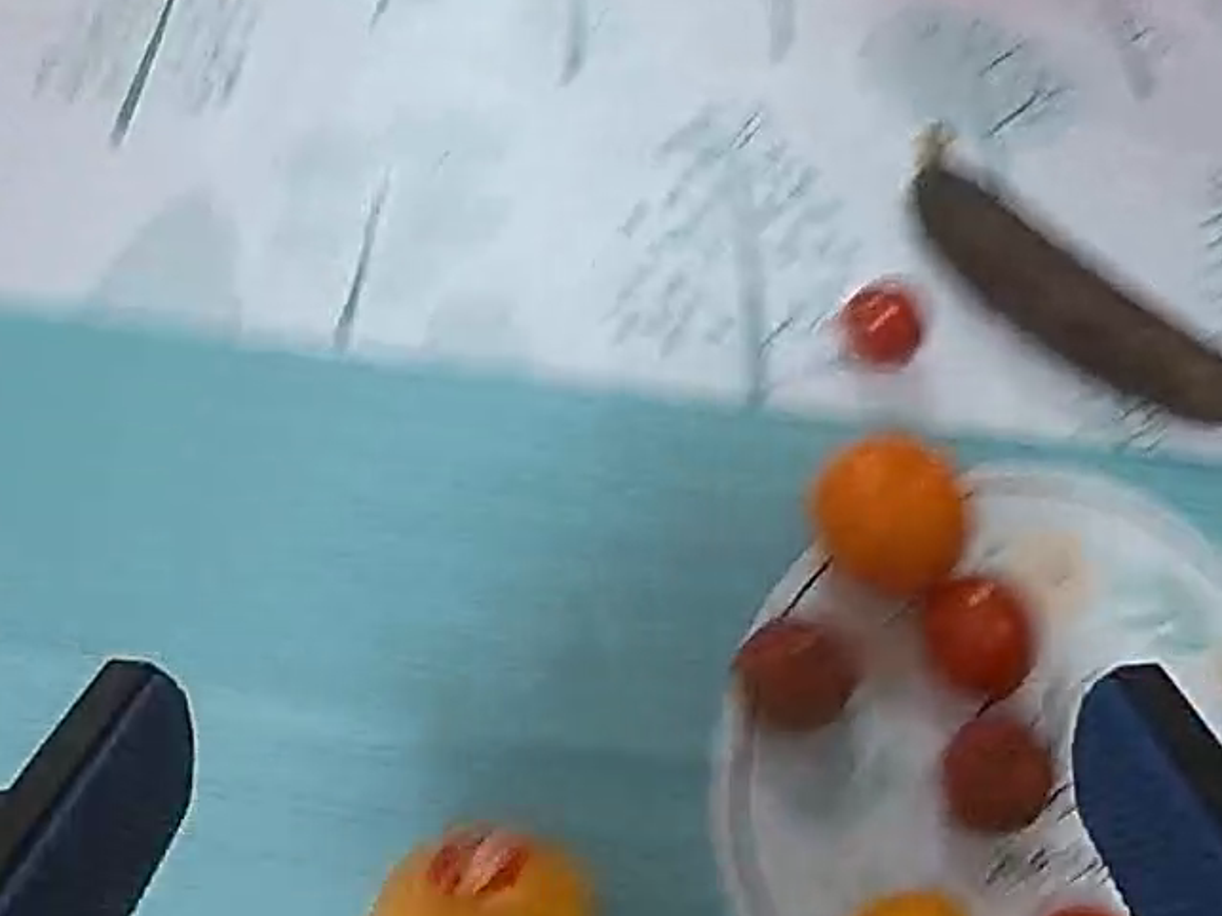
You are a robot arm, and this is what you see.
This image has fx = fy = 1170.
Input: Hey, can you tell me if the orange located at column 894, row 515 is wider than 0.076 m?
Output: No
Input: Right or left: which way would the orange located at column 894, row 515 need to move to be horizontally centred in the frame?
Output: Left
